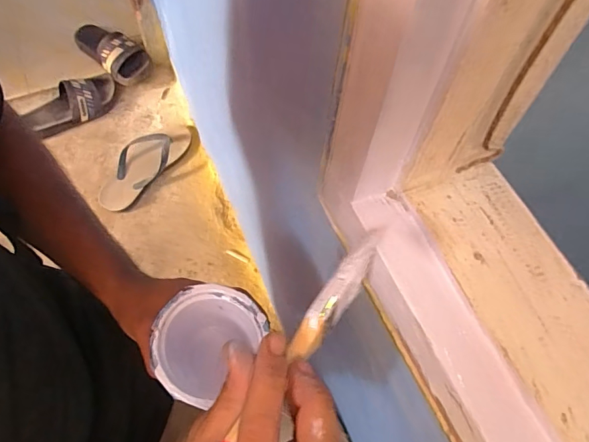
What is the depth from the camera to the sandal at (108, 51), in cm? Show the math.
Edges: (83, 25), (143, 78)
Actual span across the view ≈ 19.9 cm
Span in pixels = √((143 - 83)² + (78 - 25)²) = 80 px
Focal length ≈ 430 px
Distance = focal length · actual span / span in pixels = 430 · 19.9 / 80 = 107.0 cm
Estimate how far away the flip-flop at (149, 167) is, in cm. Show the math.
Edges: (104, 209), (188, 126)
Actual span across the view ≈ 26.3 cm
Span in pixels = √((188 - 104)² + (209 - 126)²) = 118 px
Distance = focal length · actual span / span in pixels = 430 · 26.3 / 118 = 95.8 cm
